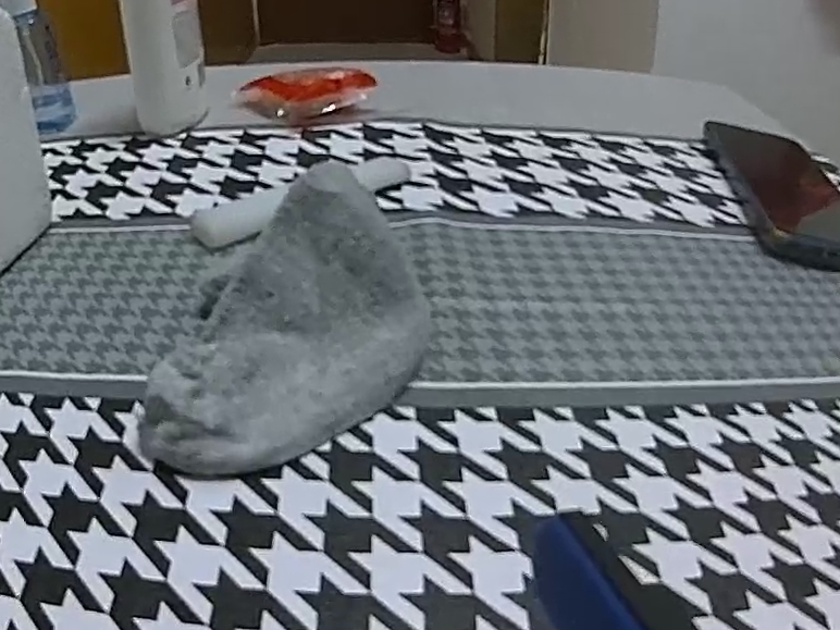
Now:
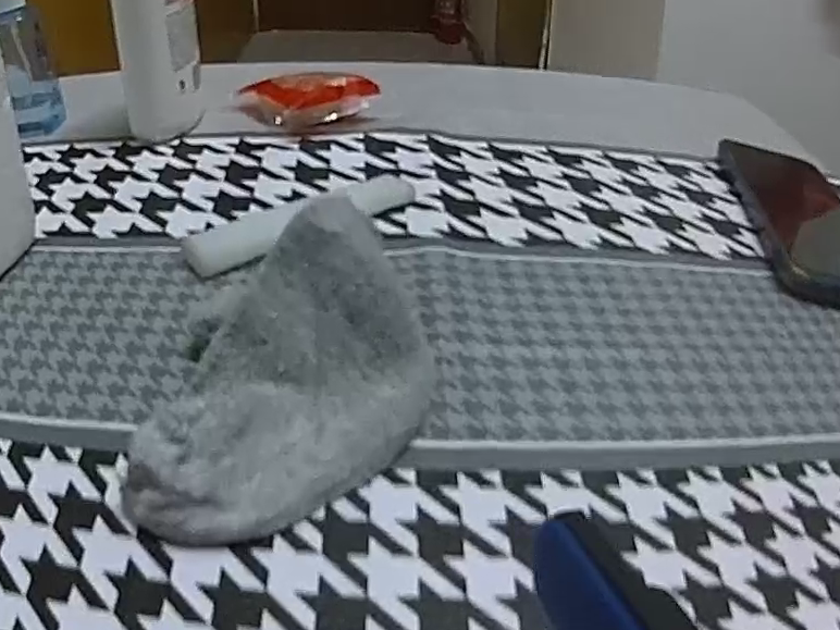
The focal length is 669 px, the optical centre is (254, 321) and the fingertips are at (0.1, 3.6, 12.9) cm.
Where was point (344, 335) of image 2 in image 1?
[345, 286]
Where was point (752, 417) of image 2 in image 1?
[737, 361]
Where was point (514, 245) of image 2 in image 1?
[505, 216]
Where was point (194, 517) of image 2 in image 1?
[208, 447]
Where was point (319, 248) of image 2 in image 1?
[319, 208]
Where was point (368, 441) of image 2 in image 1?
[369, 379]
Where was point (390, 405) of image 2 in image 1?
[388, 347]
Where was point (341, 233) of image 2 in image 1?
[339, 193]
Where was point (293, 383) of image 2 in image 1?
[298, 332]
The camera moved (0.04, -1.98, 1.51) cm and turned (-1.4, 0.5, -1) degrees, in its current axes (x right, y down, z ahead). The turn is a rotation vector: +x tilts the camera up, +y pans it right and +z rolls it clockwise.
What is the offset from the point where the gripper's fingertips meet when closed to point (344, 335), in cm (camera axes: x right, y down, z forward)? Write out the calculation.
Match in image 1: (345, 286)
Lens distortion: small
Without the rotation = (345, 286) rotated by (1.4, -0.5, 1) degrees = (340, 271)
Parallax in y = 271 - 335 = -64 px
Pixels from centre = 271 - 321 = -50 px
Depth = (focal length · move down - pixels from centre · move ahead) / parallax = (669 · (-1.98) - (-50) · 1.51) / (-64) = (-1324.62 - (-75.5)) / (-64) = -1249.12 / (-64) = 19.5 cm
Right of the camera = (x - centre x) · depth / focal length = (344 - 254) · 19.5 / 669 = 2.6 cm
Down from the camera = (y - centre y) · depth / focal length = (335 - 321) · 19.5 / 669 = 0.4 cm
Offset = (right, down, depth) - fingertips = (2.6, 0.4, 19.5) - (0.1, 3.6, 12.9) = (2.5, -3.2, 6.6) cm
Would the fingertips close on that exact spot? no
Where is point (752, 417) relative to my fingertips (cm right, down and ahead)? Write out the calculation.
Match in image 1: (737, 361)
Lens distortion: too large to triangulate
Estimated depth ≈ 17.9 cm
Right of the camera ≈ 16.9 cm
Down from the camera ≈ 3.3 cm
Offset = (right, down, depth) - fingertips = (16.9, 3.3, 17.9) - (0.1, 3.6, 12.9) = (16.8, -0.3, 5.0) cm
Would the fingertips close on that exact spot? no
